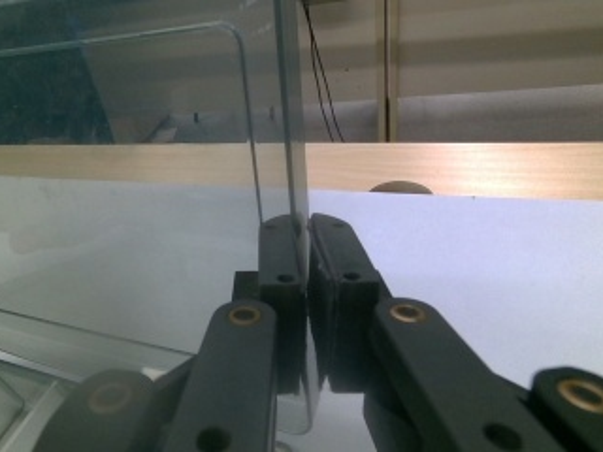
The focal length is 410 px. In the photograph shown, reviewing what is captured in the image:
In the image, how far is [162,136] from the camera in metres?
0.12

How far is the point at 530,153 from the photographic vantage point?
1.095ft

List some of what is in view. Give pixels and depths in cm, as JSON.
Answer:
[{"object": "lid", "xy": [102, 234], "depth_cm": 15.6}]

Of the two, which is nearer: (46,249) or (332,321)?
(332,321)

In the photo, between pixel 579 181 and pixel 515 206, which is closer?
pixel 515 206

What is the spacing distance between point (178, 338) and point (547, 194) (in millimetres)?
262

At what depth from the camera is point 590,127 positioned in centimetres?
152.9

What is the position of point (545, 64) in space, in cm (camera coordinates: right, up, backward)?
(72.2, 48.0, -127.5)

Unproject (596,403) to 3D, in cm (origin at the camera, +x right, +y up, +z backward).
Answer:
(3.9, -2.4, -5.7)

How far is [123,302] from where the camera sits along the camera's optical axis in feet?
0.54

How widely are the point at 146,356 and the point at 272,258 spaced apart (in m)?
0.11

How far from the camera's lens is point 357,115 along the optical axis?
152.6 centimetres

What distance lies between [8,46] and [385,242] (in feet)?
0.65

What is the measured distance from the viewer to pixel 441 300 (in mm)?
209

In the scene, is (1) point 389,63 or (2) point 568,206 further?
(1) point 389,63

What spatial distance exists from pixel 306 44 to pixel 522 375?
51.76 inches

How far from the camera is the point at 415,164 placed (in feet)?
1.12

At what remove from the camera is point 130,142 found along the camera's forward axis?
0.12m
